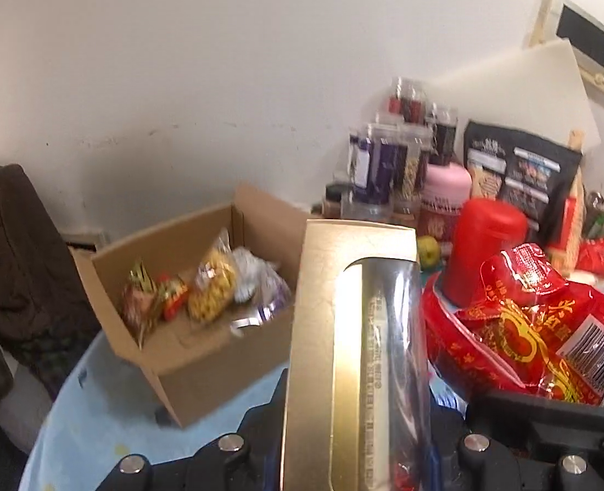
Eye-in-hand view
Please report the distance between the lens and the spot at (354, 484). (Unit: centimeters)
6.3
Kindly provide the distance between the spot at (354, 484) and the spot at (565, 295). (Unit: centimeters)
11.1
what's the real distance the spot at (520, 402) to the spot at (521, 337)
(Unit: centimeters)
3.5
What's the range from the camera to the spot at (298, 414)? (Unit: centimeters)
7.4
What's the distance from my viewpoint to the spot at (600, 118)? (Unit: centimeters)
49.0
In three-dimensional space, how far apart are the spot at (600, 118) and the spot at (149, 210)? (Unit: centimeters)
111.3
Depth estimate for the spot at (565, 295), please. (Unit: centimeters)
10.5
